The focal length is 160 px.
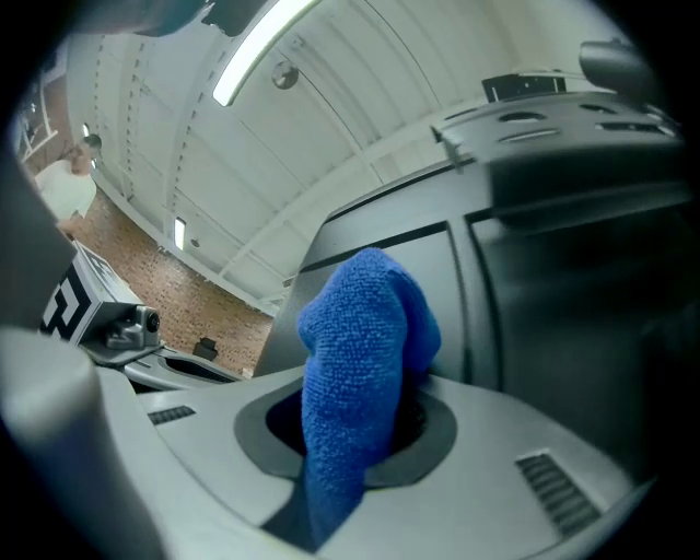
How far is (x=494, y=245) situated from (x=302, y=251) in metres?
2.51

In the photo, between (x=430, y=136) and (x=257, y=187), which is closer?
(x=430, y=136)

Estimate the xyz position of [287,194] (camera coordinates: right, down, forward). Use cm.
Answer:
(-69.2, -96.0, 165.9)

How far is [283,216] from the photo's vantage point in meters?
1.81

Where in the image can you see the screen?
[547, 273]

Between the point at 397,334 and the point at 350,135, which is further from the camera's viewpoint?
the point at 350,135

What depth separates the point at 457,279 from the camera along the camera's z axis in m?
0.11

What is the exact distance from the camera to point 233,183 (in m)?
1.58

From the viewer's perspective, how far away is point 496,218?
0.11 meters

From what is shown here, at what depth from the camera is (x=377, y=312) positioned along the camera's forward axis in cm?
6.1

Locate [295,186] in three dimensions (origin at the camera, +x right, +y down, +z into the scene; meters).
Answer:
(-0.564, -0.991, 1.567)

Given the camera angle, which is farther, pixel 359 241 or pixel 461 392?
pixel 359 241

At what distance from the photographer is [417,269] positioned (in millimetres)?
139

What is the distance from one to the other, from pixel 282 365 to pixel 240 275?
3.87 meters

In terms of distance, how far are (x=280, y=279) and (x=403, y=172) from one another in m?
2.81

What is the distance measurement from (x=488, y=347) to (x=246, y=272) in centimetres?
380.5

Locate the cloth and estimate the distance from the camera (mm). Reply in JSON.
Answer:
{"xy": [360, 372], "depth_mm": 55}

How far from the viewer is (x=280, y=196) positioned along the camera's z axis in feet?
5.53

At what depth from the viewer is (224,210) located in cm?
193.9
